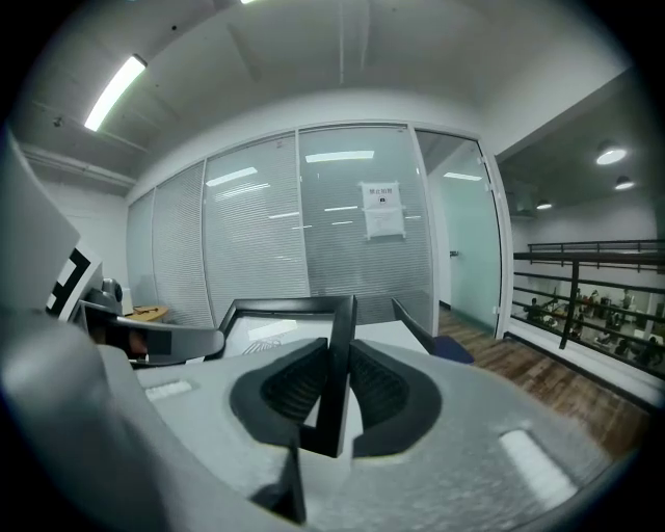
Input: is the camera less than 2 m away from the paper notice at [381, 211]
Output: yes
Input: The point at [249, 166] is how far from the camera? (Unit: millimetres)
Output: 1336 mm
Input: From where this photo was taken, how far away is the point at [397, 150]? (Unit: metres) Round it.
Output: 1.25 m
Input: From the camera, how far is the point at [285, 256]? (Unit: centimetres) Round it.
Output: 135 cm
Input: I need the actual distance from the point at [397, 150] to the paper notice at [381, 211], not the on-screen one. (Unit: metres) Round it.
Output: 0.66 m
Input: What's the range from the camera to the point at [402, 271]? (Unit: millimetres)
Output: 1307 mm
